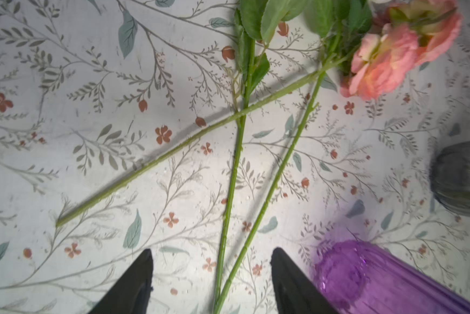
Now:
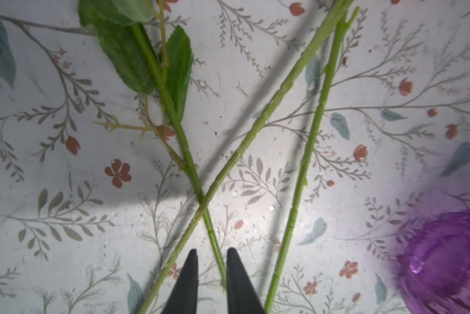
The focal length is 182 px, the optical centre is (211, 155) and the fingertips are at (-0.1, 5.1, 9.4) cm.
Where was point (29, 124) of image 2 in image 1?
[123, 82]
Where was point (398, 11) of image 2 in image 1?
[335, 114]
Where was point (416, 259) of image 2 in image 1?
[325, 270]
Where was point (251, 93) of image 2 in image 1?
[255, 122]
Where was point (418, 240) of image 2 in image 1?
[327, 257]
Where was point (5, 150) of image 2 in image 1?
[99, 90]
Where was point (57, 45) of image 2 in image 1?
[161, 49]
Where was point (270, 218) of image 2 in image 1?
[244, 204]
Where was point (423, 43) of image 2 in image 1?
[344, 135]
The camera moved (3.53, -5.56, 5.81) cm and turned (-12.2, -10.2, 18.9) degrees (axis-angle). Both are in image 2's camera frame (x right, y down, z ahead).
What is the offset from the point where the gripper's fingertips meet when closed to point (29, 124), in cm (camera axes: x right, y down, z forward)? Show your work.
In image 1: (123, 82)
Lens distortion: small
Without the rotation = (123, 82) rotated by (12.2, 10.2, -18.9) degrees = (129, 70)
Disparity in x = 129 - 29 = 100 px
Pixels from centre = 129 - 211 = -82 px
Depth = (focal length * move right - pixels from centre * move ahead) / disparity = (182 * 3.53 - (-82) * 5.81) / 100 = (642.46 - (-476.42)) / 100 = 1118.88 / 100 = 11.2 cm
Right of the camera = (x - centre x) * depth / focal length = (29 - 211) * 11.2 / 182 = -11.2 cm
Down from the camera = (y - centre y) * depth / focal length = (124 - 155) * 11.2 / 182 = -1.9 cm
Offset = (right, down, depth) - fingertips = (-11.2, -1.9, 11.2) - (-0.1, 5.1, 9.4) = (-11.1, -7.0, 1.8) cm
Would the fingertips close on that exact spot? no
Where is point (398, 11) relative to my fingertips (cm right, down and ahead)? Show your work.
In image 1: (335, 114)
Lens distortion: small
Without the rotation = (335, 114) rotated by (12.2, 10.2, -18.9) degrees = (373, 4)
Disparity in x = 373 - 398 = -25 px
Pixels from centre = 373 - 211 = 162 px
Depth = (focal length * move right - pixels from centre * move ahead) / disparity = (182 * 3.53 - 162 * 5.81) / (-25) = (642.46 - 941.22) / (-25) = -298.76 / (-25) = 12.0 cm
Right of the camera: about 12.3 cm
Down from the camera: about -8.9 cm
Offset = (right, down, depth) - fingertips = (12.3, -8.9, 12.0) - (-0.1, 5.1, 9.4) = (12.4, -14.0, 2.6) cm
Would the fingertips close on that exact spot? no
